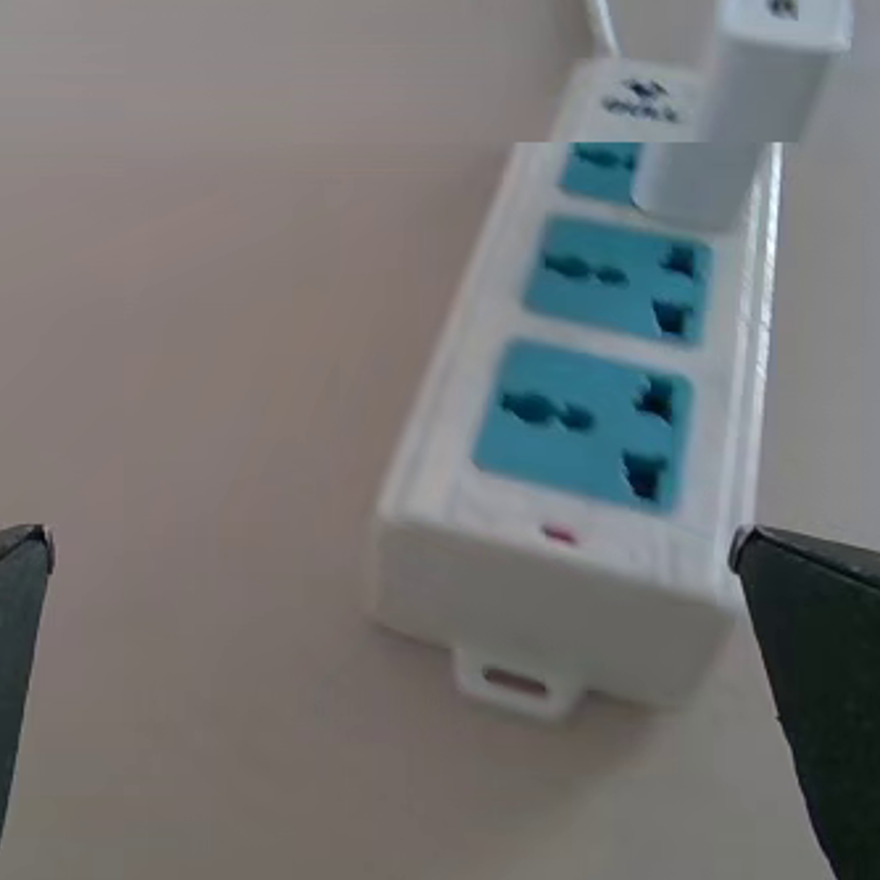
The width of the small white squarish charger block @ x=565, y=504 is 5.5 centimeters.
